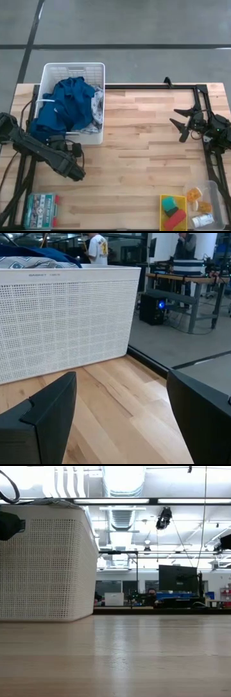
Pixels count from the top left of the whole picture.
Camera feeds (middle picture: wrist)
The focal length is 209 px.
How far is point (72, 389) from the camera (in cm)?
9.5
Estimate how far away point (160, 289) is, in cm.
362.0
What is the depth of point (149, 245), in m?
4.132
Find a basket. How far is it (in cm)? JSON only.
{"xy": [47, 316], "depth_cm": 39.5}
